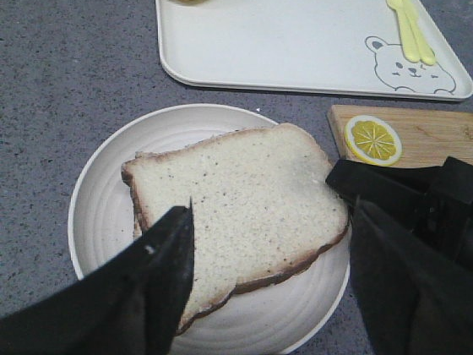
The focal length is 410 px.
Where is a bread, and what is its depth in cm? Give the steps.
Position in the image: (267, 213)
Edges: (210, 139), (270, 283)
Size in pixels = sqrt((270 - 210)**2 + (283 - 139)**2) = 156 px
Real size ~ 11.3 cm
Distance = focal length * real size / size in pixels = 410 * 11.3 / 156 = 29.7 cm
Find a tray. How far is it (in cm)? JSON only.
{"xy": [299, 23], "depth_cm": 49.9}
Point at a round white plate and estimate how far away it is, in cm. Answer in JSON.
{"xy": [273, 319], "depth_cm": 28.2}
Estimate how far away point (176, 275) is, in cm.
9.7
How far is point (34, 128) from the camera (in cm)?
31.7
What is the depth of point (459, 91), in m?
0.505
